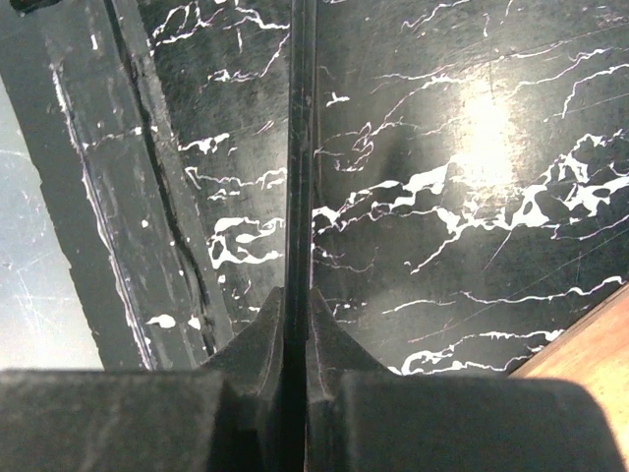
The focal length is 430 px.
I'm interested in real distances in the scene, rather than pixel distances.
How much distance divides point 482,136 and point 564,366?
0.165 metres

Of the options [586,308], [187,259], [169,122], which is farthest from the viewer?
[187,259]

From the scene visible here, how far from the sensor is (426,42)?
277 mm

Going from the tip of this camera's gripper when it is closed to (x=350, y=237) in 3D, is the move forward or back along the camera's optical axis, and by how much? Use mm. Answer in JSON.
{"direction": "forward", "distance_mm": 171}

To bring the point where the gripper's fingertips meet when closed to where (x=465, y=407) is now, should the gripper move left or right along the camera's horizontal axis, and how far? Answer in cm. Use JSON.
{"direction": "right", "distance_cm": 2.5}

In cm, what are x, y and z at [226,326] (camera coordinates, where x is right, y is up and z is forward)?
(-7.7, -7.9, 36.9)

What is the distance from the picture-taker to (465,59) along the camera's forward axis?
27.4 cm

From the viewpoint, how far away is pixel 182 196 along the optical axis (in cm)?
34.8

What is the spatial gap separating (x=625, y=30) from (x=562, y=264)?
5.62 inches

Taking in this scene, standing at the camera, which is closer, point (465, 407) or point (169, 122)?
point (465, 407)

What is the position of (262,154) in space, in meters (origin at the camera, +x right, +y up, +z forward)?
(-0.039, 0.061, 0.321)

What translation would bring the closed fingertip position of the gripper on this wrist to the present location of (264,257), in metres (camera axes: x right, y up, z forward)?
(-0.027, 0.002, 0.192)

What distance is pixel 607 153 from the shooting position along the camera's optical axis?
0.267m

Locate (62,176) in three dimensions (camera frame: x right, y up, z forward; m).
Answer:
(-0.223, 0.053, 0.368)

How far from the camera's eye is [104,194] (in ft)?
1.199

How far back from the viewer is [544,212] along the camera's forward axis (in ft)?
0.931

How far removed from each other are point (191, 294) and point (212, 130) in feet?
0.472

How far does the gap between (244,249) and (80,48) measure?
0.690ft

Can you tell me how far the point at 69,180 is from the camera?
0.366m

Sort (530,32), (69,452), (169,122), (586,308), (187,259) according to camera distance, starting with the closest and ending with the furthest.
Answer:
1. (69,452)
2. (530,32)
3. (586,308)
4. (169,122)
5. (187,259)

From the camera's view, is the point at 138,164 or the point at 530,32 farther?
the point at 138,164

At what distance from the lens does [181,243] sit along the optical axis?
36.2 centimetres

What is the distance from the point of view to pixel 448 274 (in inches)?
12.16

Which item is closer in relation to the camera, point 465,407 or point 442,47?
point 465,407

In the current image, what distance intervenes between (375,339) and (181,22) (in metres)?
0.281

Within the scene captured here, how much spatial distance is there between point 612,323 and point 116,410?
0.325 metres

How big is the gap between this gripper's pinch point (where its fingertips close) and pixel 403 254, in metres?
0.182
